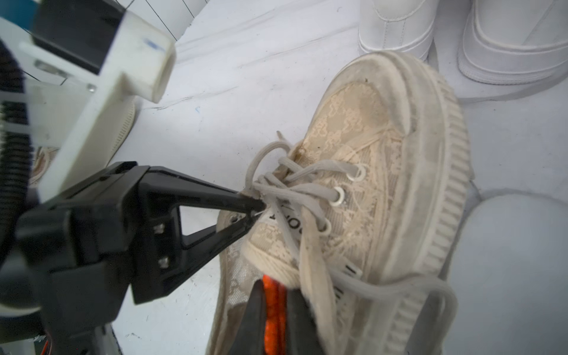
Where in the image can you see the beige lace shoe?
[384,172]

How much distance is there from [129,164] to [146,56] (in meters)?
0.072

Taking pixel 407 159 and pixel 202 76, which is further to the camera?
pixel 202 76

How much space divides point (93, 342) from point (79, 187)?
0.198 ft

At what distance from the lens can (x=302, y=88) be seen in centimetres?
28.9

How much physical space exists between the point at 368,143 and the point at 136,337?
312 mm

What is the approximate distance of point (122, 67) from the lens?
0.088 m

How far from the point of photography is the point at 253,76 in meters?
0.346

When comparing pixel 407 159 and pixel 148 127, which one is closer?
pixel 407 159

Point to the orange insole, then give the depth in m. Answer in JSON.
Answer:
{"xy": [273, 311], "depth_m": 0.075}

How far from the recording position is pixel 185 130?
35.8 centimetres

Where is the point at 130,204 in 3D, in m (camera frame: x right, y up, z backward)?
(-0.064, -0.011, -0.086)

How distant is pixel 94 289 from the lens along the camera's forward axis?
75 mm

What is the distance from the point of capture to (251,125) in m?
0.299

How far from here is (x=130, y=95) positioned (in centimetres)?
10.1

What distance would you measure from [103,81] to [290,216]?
0.102 m

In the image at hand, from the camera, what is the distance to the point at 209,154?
30.9cm

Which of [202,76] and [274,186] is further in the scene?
[202,76]

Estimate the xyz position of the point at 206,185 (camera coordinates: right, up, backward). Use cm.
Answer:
(-4.5, -0.5, -12.8)
